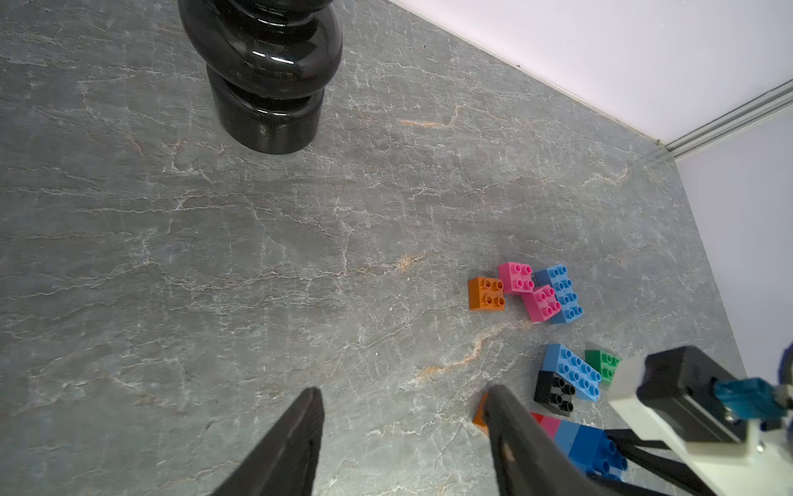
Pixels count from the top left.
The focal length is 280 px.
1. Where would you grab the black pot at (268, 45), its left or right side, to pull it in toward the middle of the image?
Right
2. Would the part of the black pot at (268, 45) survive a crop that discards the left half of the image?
No
